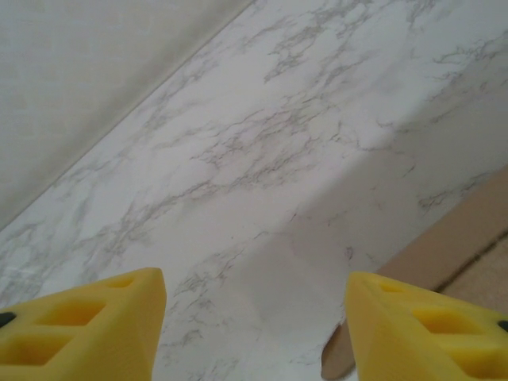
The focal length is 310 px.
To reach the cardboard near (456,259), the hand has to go right.
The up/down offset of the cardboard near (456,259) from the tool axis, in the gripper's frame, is 10.8 cm down.
